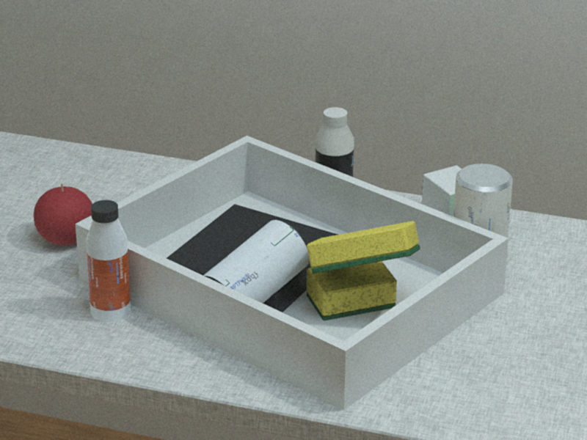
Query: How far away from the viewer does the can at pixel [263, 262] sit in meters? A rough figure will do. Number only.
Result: 1.8
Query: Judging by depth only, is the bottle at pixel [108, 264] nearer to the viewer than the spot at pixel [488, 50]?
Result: yes
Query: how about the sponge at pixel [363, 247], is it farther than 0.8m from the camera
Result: yes
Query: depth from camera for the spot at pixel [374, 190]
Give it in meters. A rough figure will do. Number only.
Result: 1.9
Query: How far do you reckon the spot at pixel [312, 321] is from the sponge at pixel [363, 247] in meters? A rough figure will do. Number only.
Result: 0.1
